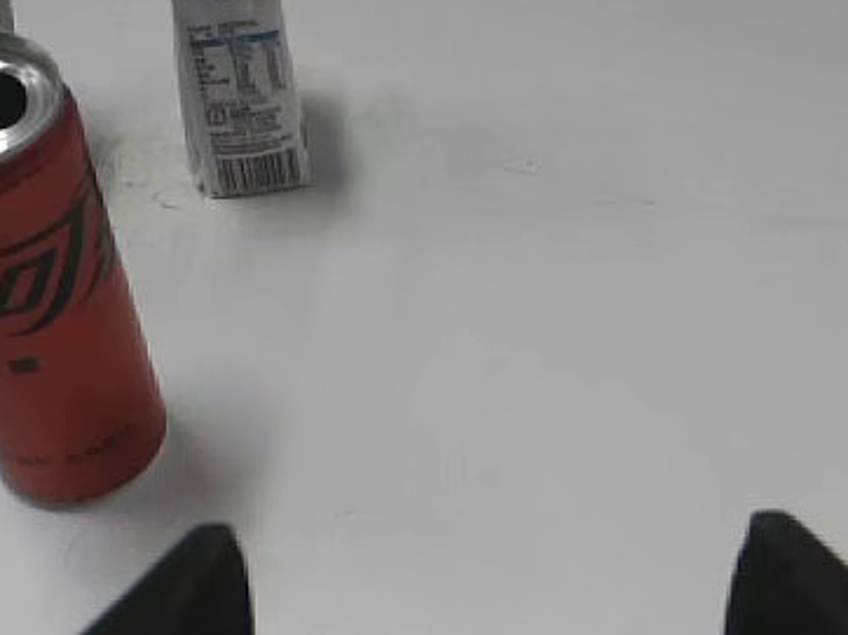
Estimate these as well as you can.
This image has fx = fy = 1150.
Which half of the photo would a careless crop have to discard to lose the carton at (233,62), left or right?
Left.
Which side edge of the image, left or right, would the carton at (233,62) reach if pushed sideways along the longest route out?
Right.
